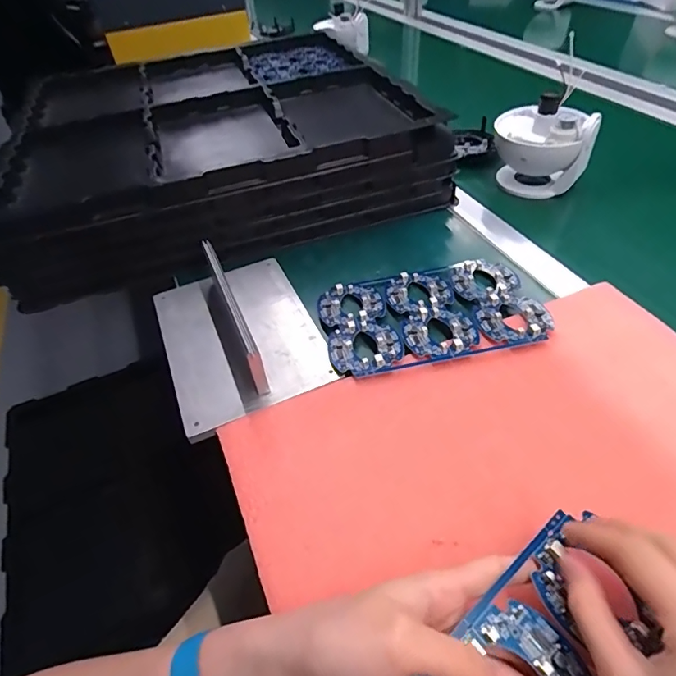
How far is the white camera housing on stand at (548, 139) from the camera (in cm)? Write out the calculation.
Endpoints: (493, 125), (601, 125)
Actual size ≈ 14.0 cm
Apparent size = 601 − 493 = 108 px
Focal length ≈ 460 px
Depth = focal length × actual size / apparent size = 460 × 14.0 / 108 = 59.6 cm
